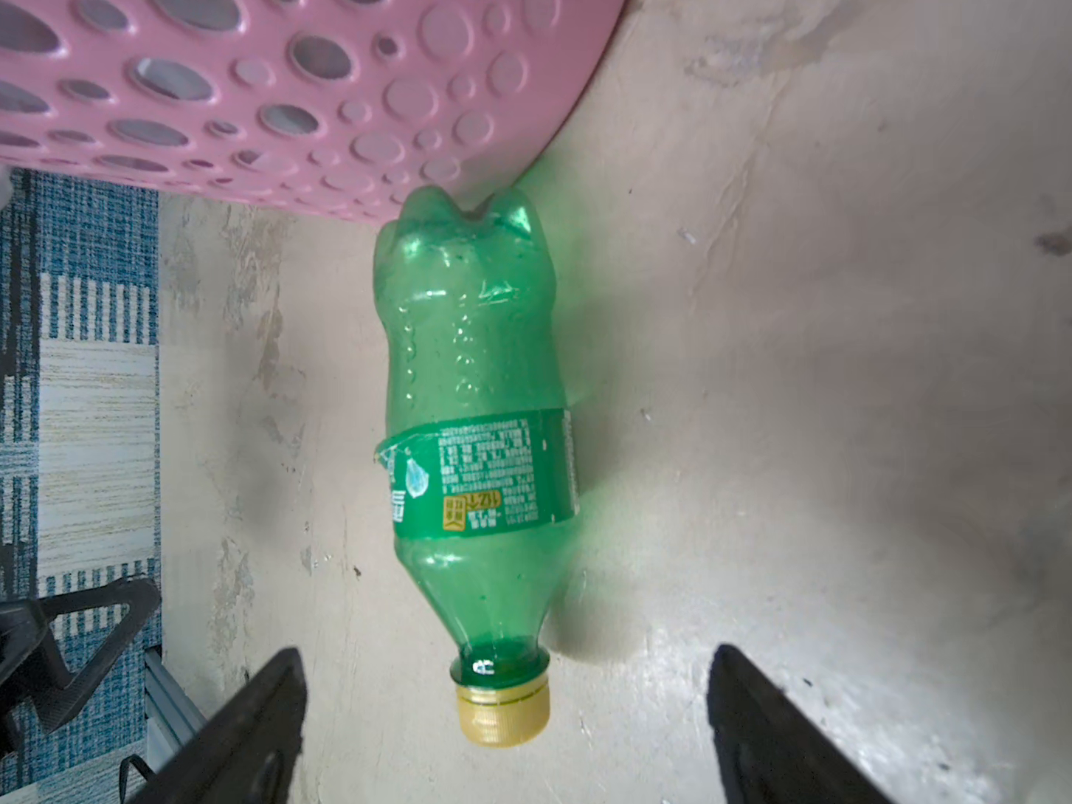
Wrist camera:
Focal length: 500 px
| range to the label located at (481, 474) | 14 centimetres |
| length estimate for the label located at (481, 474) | 6 centimetres |
